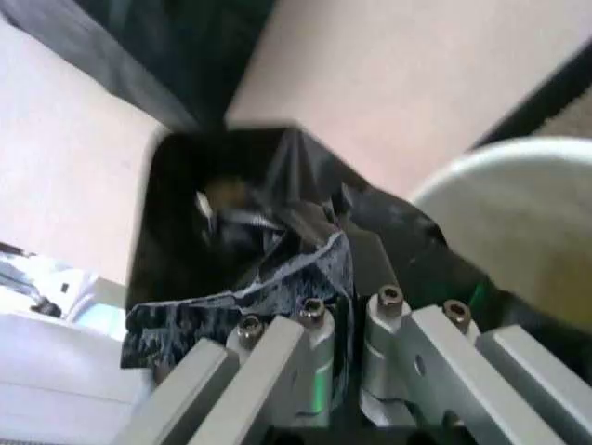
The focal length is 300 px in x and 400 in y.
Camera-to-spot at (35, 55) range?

It's about 363 mm away.

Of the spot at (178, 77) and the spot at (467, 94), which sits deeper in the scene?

The spot at (467, 94) is further away.

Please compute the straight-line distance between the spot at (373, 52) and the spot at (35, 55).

roughly 416 mm

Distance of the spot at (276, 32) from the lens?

364 mm, roughly.

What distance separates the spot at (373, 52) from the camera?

It's 379 mm away.

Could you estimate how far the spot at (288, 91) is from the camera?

408 mm.

